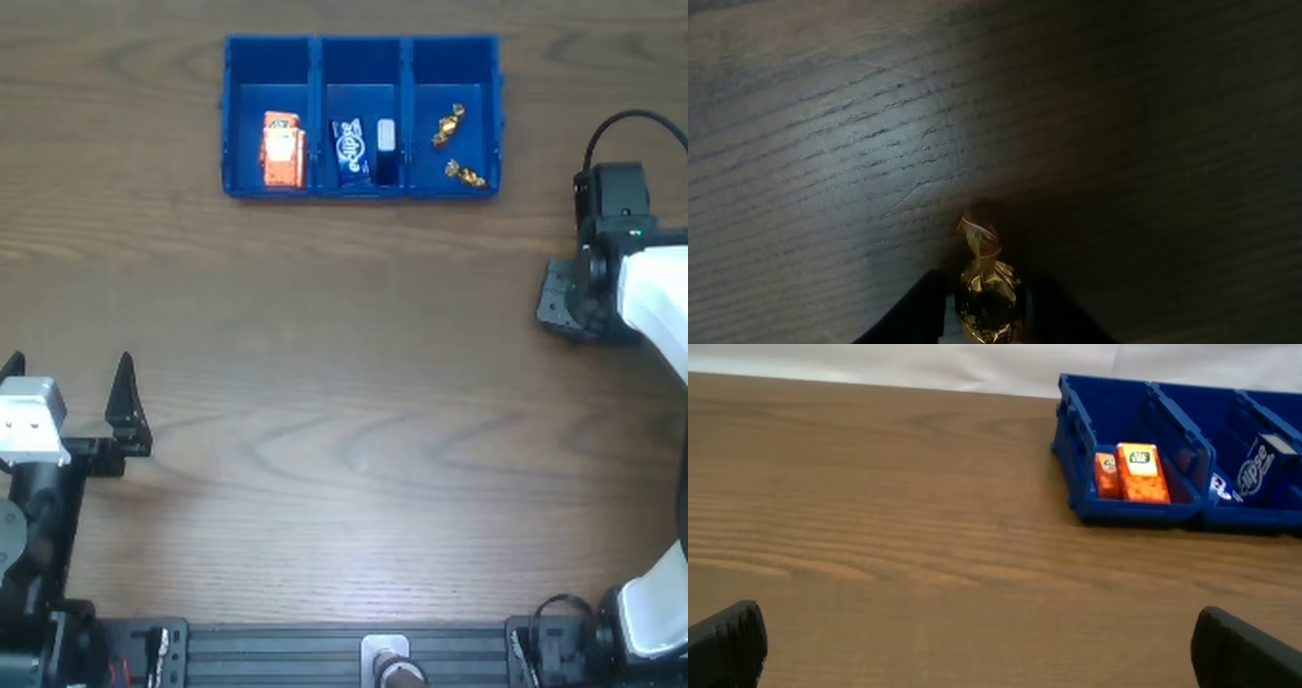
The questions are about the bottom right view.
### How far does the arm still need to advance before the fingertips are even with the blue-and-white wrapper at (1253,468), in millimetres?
around 312 mm

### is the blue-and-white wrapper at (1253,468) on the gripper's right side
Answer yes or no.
yes

